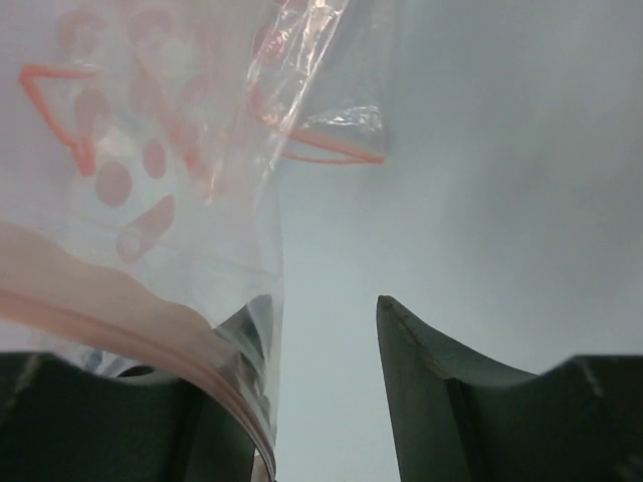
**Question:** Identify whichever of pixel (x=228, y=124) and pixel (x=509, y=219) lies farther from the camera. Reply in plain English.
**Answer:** Pixel (x=228, y=124) is more distant.

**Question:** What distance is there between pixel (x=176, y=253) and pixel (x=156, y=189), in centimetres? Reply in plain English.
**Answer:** The distance is about 6.6cm.

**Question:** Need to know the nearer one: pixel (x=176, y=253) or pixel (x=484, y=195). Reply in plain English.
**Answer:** Pixel (x=484, y=195) is nearer.

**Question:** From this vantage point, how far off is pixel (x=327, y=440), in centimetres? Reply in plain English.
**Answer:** The depth is 35.6cm.

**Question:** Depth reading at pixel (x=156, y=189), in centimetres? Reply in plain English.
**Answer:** Pixel (x=156, y=189) sits about 39.2cm away.

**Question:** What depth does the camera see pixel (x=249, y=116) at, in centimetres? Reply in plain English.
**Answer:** 35.0cm or so.

